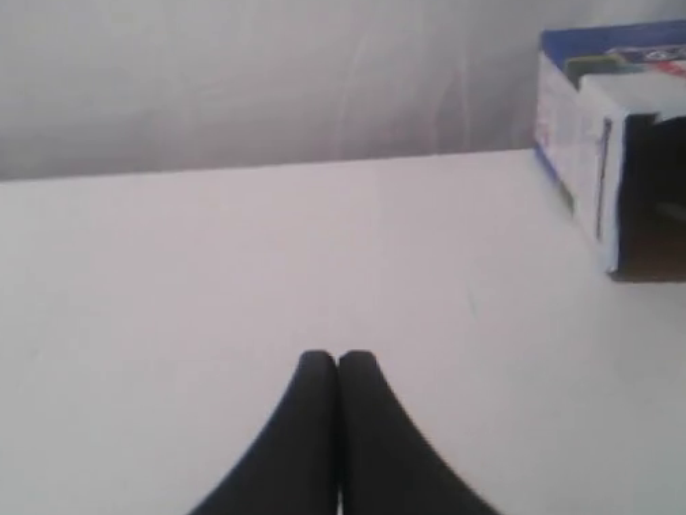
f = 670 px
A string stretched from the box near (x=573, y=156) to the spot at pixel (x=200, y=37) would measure 0.40 m.
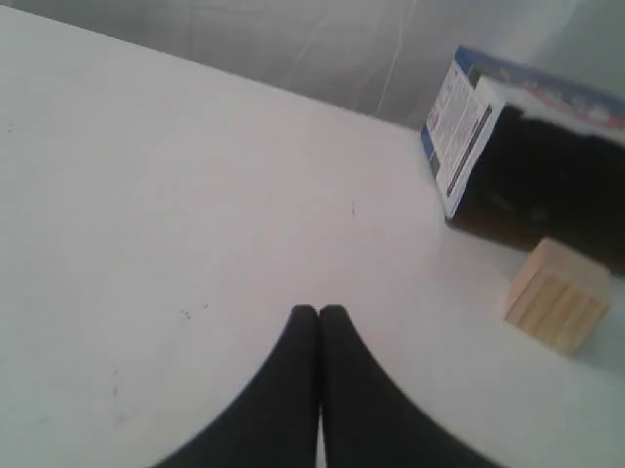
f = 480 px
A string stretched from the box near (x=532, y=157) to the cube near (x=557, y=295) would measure 0.16 m.
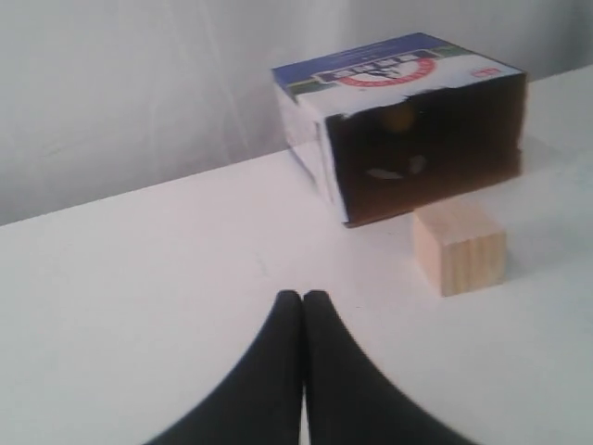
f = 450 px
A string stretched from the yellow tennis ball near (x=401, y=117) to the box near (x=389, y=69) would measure 0.12 m.
